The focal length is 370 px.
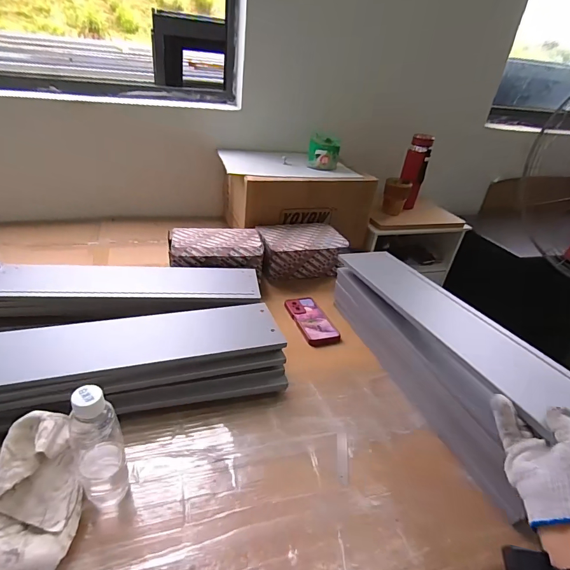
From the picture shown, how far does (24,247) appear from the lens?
1.01 m

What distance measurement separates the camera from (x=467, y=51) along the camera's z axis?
59.82 inches

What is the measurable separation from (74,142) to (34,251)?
0.47 m

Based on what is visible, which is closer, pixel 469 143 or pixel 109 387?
pixel 109 387

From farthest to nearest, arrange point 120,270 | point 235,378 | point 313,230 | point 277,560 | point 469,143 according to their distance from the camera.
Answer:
point 469,143 > point 313,230 > point 120,270 > point 235,378 > point 277,560

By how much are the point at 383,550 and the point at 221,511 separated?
22.0cm

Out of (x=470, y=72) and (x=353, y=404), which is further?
(x=470, y=72)

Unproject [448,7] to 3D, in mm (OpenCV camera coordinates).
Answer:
(581, -989, 1403)

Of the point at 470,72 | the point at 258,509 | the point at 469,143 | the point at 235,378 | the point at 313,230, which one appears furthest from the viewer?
the point at 469,143

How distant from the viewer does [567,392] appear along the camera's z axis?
51.8 centimetres

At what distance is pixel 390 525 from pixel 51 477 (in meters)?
0.47

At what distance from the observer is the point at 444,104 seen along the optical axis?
1.63 meters

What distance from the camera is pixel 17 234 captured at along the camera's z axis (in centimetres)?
106.1

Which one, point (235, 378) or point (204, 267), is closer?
point (235, 378)

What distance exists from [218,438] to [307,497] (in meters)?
0.17

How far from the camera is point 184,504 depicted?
18.95 inches

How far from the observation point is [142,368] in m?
0.58

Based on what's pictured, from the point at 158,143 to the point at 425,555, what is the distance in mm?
1385

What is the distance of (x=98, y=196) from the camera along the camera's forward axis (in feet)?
4.39

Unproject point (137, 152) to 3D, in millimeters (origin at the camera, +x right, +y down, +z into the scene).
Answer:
(-538, -477, 1327)

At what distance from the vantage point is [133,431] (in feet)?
1.89

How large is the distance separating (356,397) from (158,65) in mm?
1526

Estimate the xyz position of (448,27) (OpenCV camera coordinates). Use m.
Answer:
(0.599, -0.949, 1.448)
